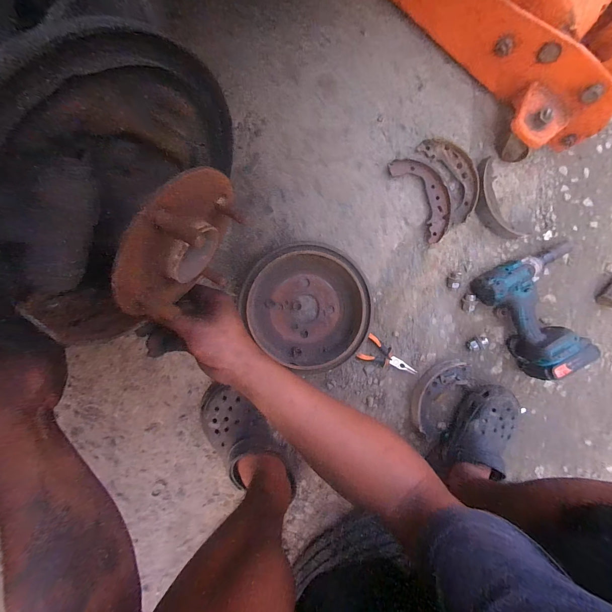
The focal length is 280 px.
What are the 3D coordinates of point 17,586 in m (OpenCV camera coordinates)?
(-0.232, 0.225, 0.227)

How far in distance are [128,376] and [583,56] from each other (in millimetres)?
922

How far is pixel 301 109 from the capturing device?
548mm

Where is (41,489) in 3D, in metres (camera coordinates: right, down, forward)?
(-0.223, 0.155, 0.238)

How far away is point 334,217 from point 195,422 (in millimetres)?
486

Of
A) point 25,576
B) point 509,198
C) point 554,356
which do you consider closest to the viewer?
point 25,576

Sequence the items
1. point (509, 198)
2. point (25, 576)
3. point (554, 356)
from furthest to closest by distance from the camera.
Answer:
point (509, 198)
point (554, 356)
point (25, 576)

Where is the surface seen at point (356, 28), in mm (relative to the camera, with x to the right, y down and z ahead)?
(96, -533, 542)

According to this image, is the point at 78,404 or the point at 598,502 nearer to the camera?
the point at 598,502

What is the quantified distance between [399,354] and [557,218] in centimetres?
44.1

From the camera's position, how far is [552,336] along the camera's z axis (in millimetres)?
537

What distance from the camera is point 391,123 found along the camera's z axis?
55.3 centimetres

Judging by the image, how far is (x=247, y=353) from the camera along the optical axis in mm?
283

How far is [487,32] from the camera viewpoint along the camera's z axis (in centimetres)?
47.1

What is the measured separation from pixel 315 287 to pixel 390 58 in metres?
0.466

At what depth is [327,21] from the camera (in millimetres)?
541

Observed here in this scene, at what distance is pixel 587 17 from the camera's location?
0.422 metres

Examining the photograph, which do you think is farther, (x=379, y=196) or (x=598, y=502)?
(x=379, y=196)

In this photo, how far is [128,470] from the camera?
0.552m

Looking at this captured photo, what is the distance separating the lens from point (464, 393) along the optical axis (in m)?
0.574

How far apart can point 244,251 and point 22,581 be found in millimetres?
468

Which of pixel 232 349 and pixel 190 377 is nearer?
pixel 232 349

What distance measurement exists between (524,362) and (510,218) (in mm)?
297
